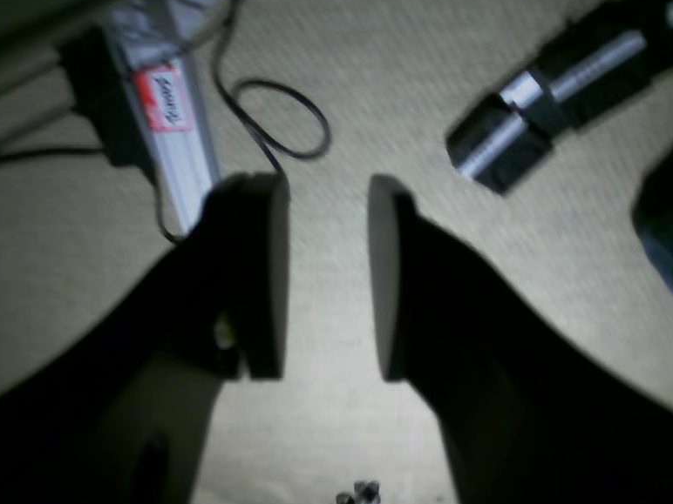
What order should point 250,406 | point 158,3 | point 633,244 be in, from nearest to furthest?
point 158,3 < point 633,244 < point 250,406

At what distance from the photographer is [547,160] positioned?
665 mm

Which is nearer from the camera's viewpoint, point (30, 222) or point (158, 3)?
point (158, 3)

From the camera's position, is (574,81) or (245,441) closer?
(574,81)

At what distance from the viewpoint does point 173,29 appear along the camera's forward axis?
54.3 cm

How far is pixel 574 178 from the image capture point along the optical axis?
2.239 feet

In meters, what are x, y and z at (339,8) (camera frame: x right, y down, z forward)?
(0.003, -0.283, 0.549)

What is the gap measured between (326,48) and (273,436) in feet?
2.902

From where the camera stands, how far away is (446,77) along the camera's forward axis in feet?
1.959

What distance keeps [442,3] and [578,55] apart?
0.161m

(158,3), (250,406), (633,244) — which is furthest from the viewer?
(250,406)

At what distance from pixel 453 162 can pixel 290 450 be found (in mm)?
844

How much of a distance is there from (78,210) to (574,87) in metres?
0.732

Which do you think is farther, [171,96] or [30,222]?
[30,222]

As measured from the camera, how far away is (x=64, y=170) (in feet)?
2.357

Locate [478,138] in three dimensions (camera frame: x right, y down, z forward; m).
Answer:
(0.178, -0.143, 0.604)

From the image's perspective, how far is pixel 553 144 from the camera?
617 millimetres

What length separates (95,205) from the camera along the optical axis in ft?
2.493

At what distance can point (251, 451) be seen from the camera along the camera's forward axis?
1.169 meters

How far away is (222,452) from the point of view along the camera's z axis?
1.168m

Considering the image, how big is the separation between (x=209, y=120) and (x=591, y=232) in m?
0.590

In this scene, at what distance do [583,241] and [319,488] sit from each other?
3.085 feet

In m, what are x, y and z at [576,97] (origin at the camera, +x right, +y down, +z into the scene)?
(0.278, -0.179, 0.557)
